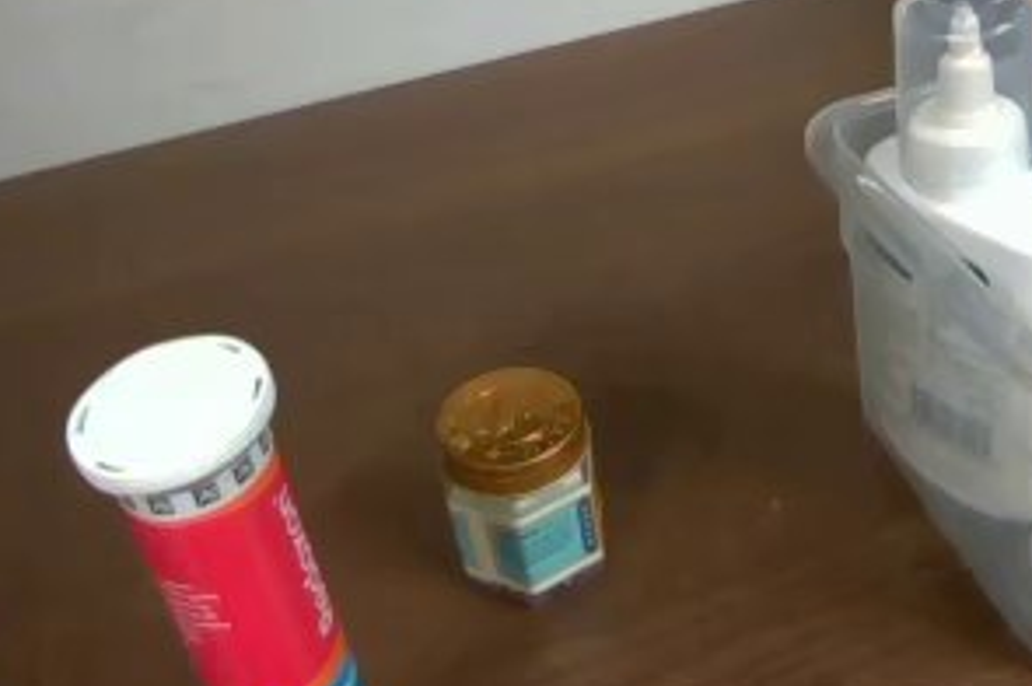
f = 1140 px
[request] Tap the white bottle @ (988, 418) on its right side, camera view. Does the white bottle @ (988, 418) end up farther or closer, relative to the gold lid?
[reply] Closer
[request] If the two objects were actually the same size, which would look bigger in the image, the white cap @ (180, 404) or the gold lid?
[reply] The white cap
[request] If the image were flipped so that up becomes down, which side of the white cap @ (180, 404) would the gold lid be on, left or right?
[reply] Right
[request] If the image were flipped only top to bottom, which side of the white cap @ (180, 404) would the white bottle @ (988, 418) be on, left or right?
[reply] Right
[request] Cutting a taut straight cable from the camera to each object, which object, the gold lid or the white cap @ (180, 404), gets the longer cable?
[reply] The gold lid
